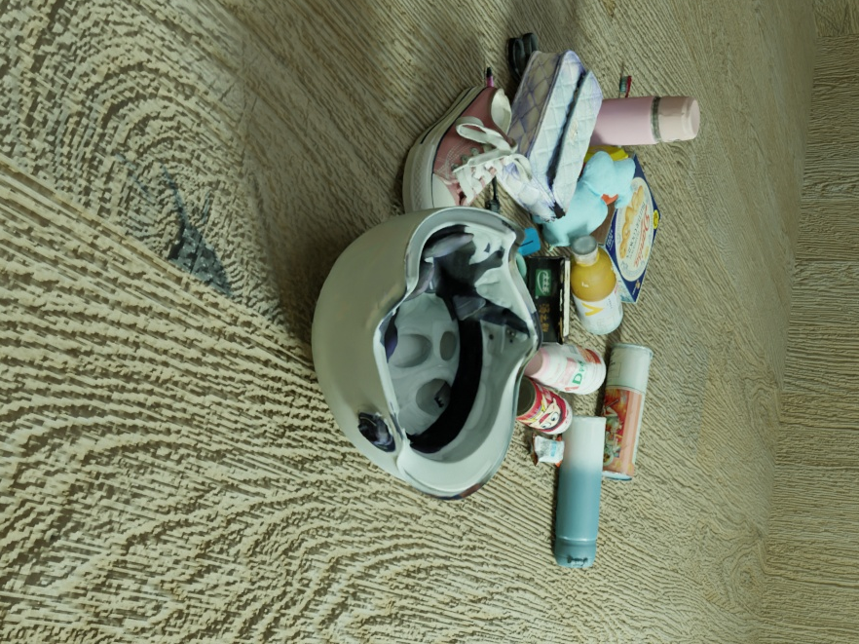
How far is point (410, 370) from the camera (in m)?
0.733
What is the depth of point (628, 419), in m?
1.410
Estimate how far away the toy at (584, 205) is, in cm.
123.8
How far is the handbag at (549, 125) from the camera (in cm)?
114.6
